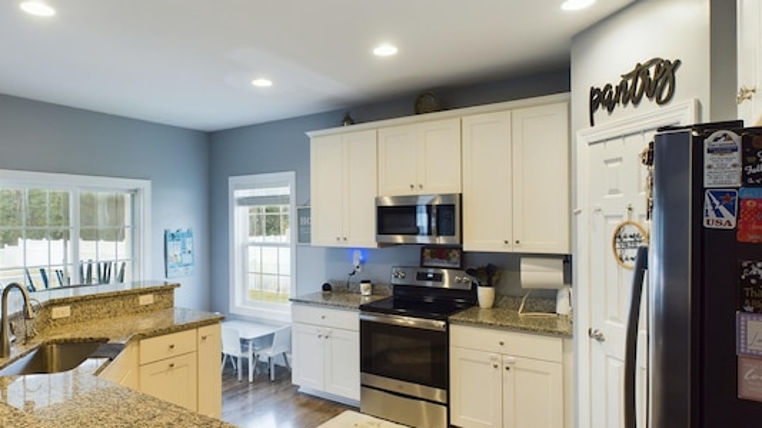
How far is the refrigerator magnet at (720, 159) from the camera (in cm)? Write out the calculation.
Edges: (722, 129), (722, 188)
Physical size ≈ 11.0 cm
Size in pixels = 188 - 129 = 59 px
Focal length ≈ 480 px
Distance = focal length × physical size / size in pixels = 480 × 11.0 / 59 = 89.5 cm
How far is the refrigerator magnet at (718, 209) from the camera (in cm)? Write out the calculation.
Edges: (720, 189), (720, 230)
Physical size ≈ 7.6 cm
Size in pixels = 230 - 189 = 41 px
Distance = focal length × physical size / size in pixels = 480 × 7.6 / 41 = 89.0 cm
